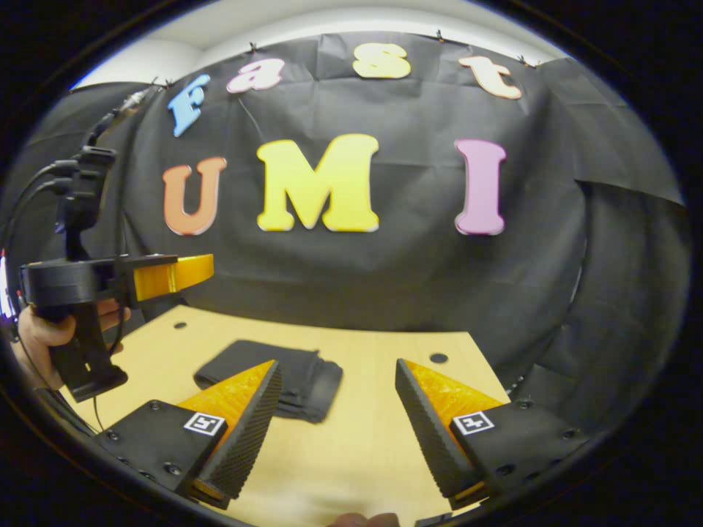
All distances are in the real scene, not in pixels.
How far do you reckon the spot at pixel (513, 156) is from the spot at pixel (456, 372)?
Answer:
0.783 m
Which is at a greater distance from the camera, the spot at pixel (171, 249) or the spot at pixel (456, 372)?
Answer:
the spot at pixel (171, 249)
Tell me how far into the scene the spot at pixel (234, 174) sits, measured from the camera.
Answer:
0.673 m
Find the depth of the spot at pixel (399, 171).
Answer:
0.635 m
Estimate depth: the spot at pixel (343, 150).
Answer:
0.632 m
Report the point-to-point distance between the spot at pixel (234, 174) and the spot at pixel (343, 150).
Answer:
0.375 m
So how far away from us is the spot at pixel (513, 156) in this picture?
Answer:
0.573 m
